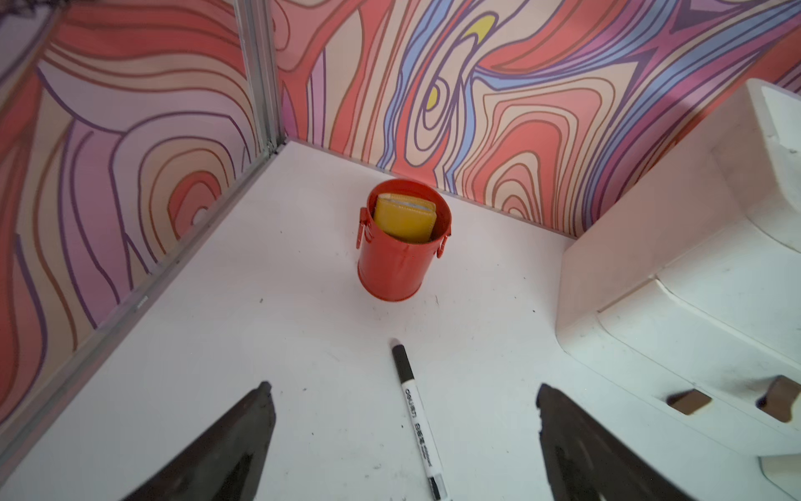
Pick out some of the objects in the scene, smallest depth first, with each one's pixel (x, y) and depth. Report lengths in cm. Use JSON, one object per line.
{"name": "black and white marker", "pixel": [433, 468], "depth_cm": 25.6}
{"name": "red metal bucket", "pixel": [390, 269], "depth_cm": 31.2}

